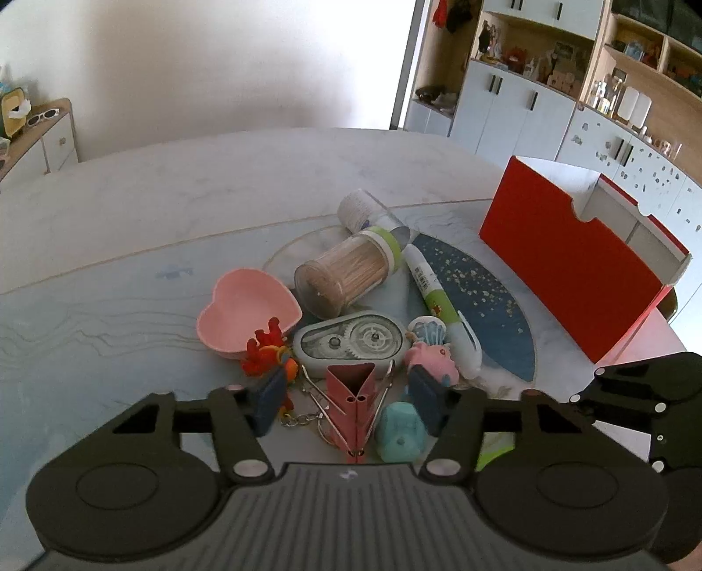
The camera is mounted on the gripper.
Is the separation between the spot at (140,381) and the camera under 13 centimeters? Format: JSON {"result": false}
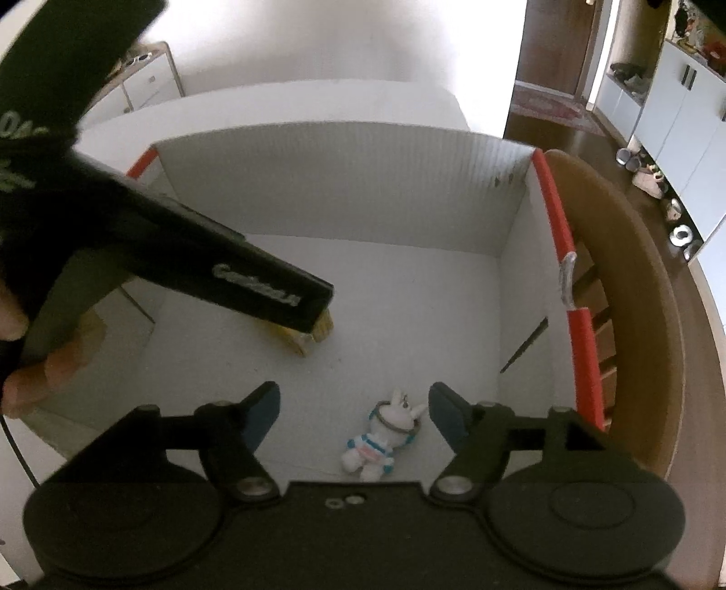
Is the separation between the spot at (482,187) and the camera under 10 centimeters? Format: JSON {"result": false}
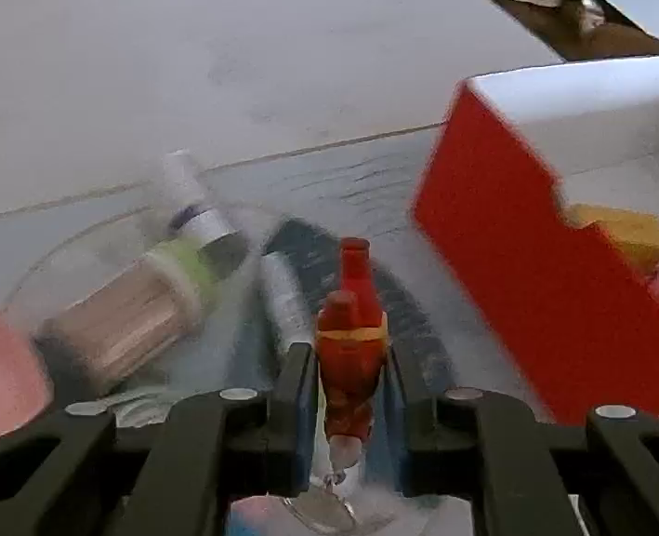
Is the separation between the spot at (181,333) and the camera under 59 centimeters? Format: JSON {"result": true}
